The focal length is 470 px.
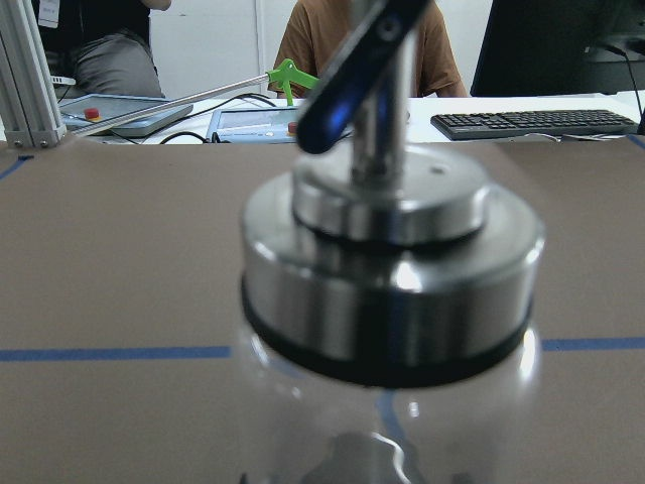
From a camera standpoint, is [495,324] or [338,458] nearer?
[338,458]

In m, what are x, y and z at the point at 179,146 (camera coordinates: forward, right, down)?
(0.628, -0.194, -0.126)

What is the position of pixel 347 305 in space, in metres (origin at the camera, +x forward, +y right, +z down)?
(0.230, 0.012, 0.032)

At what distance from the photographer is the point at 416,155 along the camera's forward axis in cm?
30.6

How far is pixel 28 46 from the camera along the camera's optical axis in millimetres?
543

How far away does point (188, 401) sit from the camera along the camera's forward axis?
0.845 ft

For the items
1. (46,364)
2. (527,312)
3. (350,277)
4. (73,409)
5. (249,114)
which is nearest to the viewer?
(350,277)

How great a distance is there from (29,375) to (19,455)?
5.7 cm

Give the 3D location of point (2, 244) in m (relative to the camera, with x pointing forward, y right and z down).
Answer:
(0.403, -0.279, 0.003)

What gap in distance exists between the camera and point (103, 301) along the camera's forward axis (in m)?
0.33

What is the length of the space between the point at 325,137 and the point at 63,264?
0.29 m

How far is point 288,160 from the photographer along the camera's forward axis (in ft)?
1.92

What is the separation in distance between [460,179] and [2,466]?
11.48 inches

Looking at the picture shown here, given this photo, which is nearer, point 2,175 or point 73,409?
point 73,409

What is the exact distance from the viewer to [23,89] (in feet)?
1.85

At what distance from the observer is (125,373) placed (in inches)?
10.86

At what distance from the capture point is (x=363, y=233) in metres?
0.25

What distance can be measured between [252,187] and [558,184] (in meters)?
0.34

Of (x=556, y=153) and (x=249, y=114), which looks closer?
(x=556, y=153)

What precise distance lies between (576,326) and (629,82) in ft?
2.19

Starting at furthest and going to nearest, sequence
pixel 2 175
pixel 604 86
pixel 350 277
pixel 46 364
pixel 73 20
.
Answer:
pixel 73 20 → pixel 604 86 → pixel 2 175 → pixel 46 364 → pixel 350 277

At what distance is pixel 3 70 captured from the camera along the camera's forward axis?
55.0cm

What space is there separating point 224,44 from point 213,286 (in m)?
2.30
